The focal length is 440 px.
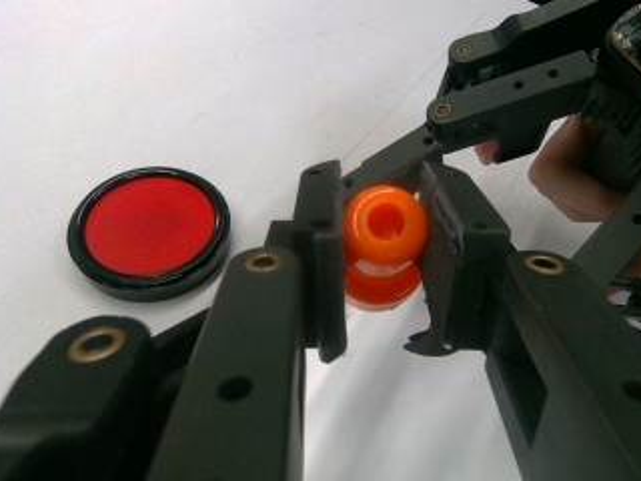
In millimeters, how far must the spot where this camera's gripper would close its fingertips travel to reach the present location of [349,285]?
17

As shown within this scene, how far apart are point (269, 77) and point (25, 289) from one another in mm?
187

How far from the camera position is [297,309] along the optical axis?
0.07 m

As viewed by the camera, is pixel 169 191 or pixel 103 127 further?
pixel 103 127

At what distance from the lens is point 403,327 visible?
198mm

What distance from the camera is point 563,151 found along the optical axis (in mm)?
162

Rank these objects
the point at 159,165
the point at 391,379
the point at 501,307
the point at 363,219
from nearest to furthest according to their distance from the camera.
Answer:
the point at 501,307, the point at 363,219, the point at 391,379, the point at 159,165

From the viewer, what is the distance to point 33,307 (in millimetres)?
186

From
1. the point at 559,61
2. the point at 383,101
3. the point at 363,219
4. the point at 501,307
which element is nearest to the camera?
the point at 501,307

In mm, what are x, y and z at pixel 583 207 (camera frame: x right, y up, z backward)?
(102, 13, -161)

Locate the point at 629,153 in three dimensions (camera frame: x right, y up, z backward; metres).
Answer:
(0.096, 0.027, -0.128)

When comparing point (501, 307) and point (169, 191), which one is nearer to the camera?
point (501, 307)

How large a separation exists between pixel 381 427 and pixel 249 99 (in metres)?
0.21

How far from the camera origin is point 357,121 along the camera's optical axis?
10.88 inches

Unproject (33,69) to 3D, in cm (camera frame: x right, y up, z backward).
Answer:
(-17.0, 10.2, -26.9)

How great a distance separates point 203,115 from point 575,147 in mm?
200

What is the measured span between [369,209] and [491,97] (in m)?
0.06

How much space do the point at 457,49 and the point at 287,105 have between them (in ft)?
0.51

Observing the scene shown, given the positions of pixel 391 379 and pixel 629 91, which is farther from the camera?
pixel 391 379

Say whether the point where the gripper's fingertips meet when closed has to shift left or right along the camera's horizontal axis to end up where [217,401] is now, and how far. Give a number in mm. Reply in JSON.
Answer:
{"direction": "left", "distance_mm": 25}

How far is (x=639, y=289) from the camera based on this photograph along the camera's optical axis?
0.11 m

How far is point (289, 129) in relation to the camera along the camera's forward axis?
26.5 centimetres

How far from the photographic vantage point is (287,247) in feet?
0.30

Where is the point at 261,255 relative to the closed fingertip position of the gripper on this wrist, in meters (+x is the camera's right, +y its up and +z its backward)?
(-0.023, -0.007, 0.024)

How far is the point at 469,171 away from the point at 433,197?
0.18m

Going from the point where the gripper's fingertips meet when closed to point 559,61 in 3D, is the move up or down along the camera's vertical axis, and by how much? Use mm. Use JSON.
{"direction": "up", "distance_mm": 50}

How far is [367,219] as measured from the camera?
0.10 m
